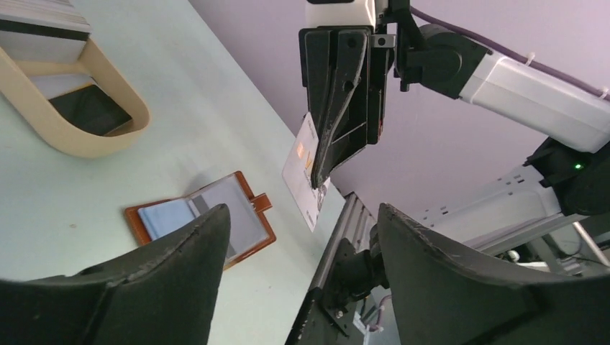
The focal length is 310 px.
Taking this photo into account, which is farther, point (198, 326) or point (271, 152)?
point (271, 152)

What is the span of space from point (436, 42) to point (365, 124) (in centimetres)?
11.8

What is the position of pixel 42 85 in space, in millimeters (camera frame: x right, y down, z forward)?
(-264, -88, 305)

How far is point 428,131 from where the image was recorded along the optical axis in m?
0.727

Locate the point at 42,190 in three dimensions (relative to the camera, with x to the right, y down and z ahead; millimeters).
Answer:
(-231, 15, 267)

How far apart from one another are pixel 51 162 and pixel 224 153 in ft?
0.779

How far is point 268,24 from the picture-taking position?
74.3 centimetres

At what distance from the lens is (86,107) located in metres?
0.327

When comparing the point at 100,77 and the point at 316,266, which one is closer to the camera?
the point at 100,77

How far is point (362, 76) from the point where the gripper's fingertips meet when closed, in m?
0.150

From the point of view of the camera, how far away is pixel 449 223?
0.441 metres

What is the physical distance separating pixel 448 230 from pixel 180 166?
1.256 ft

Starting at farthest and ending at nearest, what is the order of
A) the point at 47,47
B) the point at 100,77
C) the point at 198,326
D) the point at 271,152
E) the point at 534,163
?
the point at 271,152 → the point at 534,163 → the point at 100,77 → the point at 47,47 → the point at 198,326

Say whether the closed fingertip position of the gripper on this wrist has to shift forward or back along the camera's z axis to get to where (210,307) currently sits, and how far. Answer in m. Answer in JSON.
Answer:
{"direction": "back", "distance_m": 0.030}

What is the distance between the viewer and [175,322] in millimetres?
88

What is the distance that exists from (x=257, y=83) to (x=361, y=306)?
57.8 cm

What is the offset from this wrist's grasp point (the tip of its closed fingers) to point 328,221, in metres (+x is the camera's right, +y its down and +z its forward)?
(0.046, 0.081, 0.484)

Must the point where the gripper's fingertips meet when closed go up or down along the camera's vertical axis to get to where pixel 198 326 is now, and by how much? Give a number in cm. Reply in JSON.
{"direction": "down", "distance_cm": 3.5}

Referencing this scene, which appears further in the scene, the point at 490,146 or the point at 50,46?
the point at 490,146

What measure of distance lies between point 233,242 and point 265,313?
0.319 ft

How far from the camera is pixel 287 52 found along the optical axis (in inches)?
29.65

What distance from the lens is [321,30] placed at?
242 millimetres

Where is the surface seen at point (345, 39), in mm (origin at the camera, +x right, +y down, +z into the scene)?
(30, -101, 233)

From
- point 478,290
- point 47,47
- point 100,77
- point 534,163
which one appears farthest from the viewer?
point 534,163

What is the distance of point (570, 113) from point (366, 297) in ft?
1.376

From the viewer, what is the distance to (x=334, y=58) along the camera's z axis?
247 millimetres

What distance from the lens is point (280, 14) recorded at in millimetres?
727
